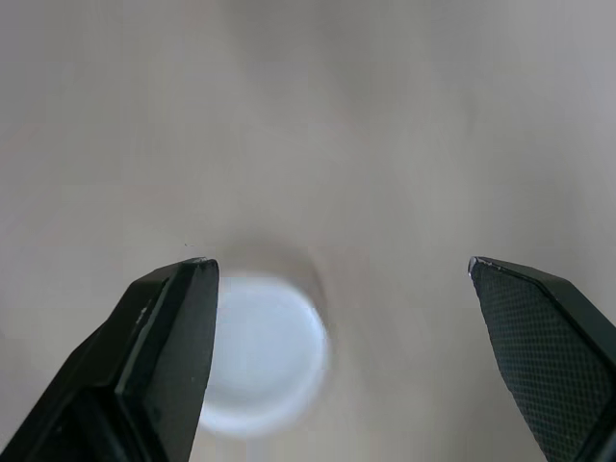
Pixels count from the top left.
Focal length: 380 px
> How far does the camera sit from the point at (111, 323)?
about 2.4 inches
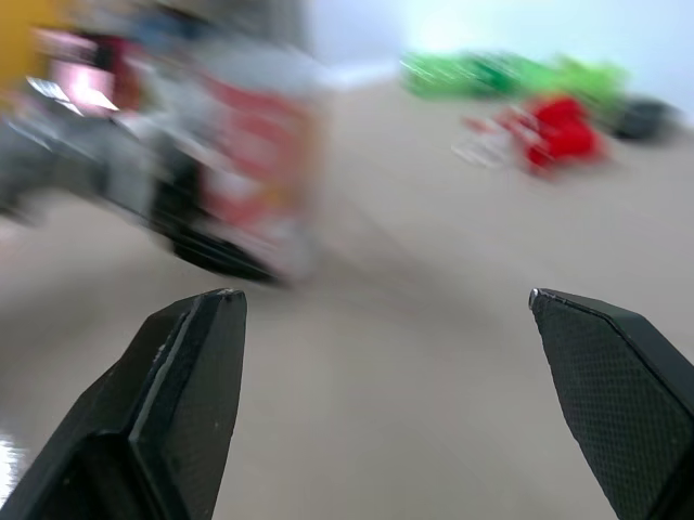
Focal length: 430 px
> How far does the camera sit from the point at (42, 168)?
about 10.4 inches
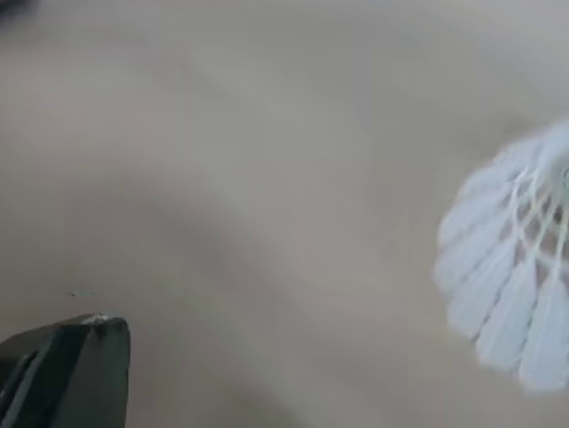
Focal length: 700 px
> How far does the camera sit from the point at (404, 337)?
about 6.1 inches
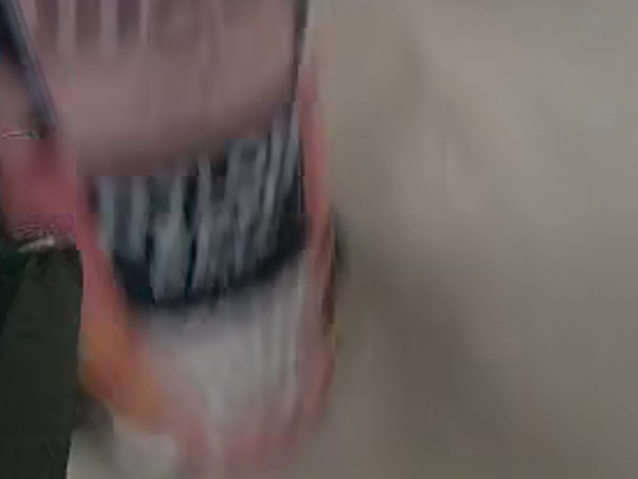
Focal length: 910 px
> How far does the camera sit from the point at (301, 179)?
about 6.4 inches
